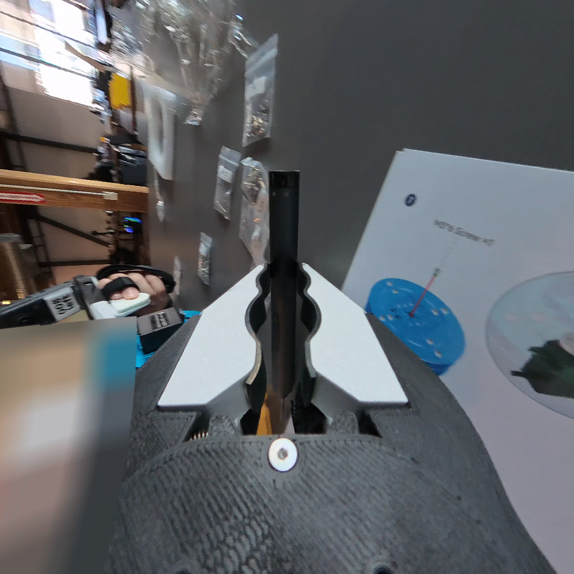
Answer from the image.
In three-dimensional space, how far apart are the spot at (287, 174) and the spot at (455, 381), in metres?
0.116 m

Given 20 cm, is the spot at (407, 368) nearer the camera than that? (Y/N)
Y

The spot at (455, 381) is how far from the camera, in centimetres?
9.2 cm

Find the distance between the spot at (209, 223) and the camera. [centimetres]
29.1 cm

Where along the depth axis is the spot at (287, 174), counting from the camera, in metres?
0.120 m

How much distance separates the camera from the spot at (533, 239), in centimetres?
7.3 cm

